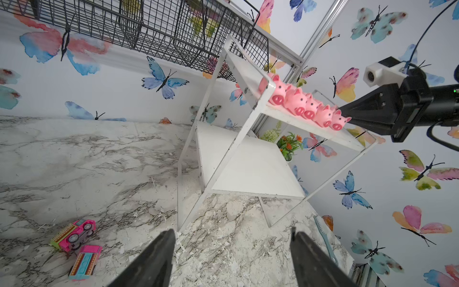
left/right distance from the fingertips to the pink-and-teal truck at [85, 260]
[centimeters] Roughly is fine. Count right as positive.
-23
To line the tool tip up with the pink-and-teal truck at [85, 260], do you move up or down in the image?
down
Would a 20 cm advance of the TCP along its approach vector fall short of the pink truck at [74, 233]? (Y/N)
N
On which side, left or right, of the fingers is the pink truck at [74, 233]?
left
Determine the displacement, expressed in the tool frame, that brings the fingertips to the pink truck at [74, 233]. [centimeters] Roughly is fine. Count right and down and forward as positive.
-26, 15, 11
